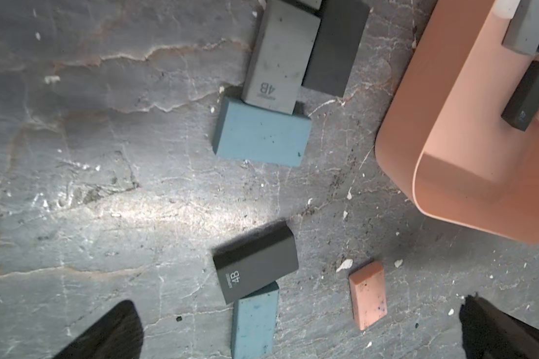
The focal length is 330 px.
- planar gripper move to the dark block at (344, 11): right: 0.020 metres, then up: 0.067 metres
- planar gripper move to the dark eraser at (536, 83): right: 0.167 metres, then up: 0.014 metres
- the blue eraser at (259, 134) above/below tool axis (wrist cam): up: 0.020 metres
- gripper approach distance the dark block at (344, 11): 0.102 metres
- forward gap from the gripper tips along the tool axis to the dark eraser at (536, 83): 0.163 metres
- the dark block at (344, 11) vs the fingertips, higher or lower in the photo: higher
